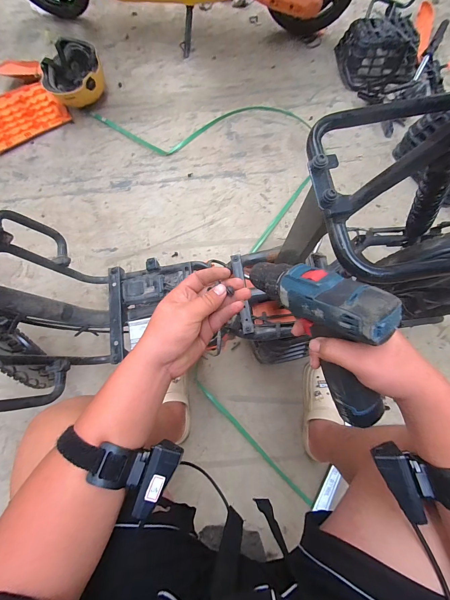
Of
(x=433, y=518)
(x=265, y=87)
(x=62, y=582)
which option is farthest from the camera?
(x=265, y=87)

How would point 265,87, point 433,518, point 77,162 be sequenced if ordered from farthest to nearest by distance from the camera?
point 265,87 > point 77,162 > point 433,518

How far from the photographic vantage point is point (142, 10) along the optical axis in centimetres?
128.7

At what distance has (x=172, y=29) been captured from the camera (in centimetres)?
126.4

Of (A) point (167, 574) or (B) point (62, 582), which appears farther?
(A) point (167, 574)

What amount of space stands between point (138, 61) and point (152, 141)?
443mm

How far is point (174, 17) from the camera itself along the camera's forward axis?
50.38 inches

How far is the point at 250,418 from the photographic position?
0.801 meters

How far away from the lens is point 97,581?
10.62 inches

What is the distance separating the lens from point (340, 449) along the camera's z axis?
552mm

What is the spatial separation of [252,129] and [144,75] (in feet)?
1.759

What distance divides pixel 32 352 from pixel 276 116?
1.302 metres

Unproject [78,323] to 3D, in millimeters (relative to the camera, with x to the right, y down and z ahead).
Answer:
(-318, 51, 578)

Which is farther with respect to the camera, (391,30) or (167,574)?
(391,30)

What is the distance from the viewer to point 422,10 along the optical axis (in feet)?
3.809

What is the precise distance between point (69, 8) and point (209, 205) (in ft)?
4.182

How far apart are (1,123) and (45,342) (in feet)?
3.056

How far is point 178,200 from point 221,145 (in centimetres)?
30.0

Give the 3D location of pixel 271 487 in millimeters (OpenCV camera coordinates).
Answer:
(132, 528, 752)

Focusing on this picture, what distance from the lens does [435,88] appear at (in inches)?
43.94

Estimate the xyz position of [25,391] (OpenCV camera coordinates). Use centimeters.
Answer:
(-66.8, 30.4, 89.0)

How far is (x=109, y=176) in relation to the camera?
3.437 ft

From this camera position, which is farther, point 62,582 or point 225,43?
point 225,43
